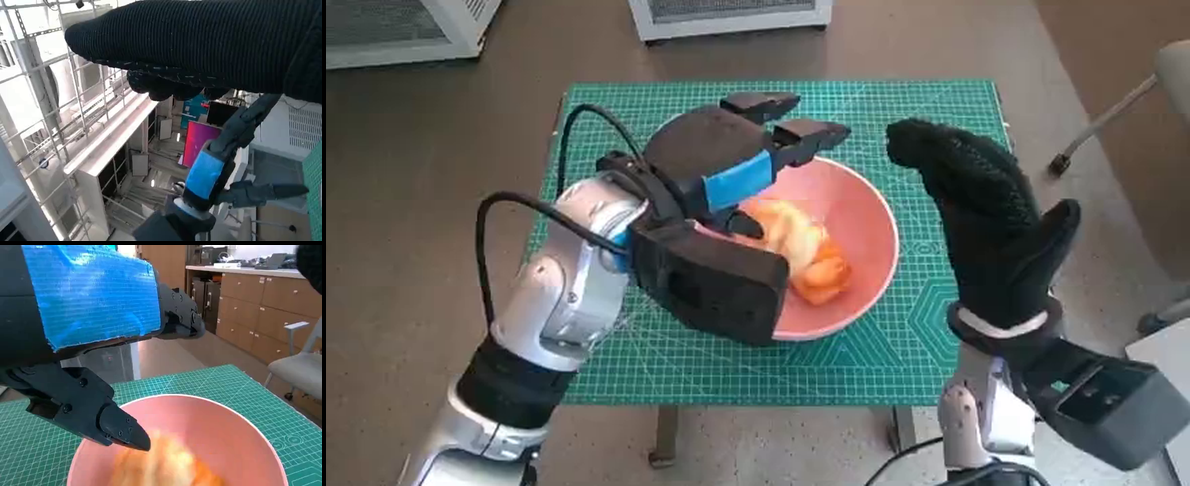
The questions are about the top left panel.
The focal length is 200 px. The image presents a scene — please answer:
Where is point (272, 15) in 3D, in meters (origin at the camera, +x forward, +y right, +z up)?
(0.063, 0.035, 0.033)

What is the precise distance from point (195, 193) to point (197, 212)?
25 mm

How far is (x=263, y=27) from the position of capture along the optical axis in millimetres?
65

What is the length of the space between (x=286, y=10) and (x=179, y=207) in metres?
0.23

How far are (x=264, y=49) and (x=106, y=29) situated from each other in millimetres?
58

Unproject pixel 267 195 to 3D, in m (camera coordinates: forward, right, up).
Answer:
(0.240, 0.128, -0.090)

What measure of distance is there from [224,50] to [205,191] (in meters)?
0.19

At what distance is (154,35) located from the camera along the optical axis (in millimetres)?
75

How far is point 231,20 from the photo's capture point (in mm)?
68

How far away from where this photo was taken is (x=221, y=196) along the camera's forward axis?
0.795 feet

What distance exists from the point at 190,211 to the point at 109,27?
222 mm

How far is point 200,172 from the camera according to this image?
0.747 ft

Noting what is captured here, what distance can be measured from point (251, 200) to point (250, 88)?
212mm

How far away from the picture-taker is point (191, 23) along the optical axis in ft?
0.24

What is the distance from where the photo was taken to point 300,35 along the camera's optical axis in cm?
6.1

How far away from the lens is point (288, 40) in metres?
0.06

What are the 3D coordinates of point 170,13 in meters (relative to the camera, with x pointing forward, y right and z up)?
(0.075, 0.004, 0.039)

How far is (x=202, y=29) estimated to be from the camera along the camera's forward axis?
0.232 feet
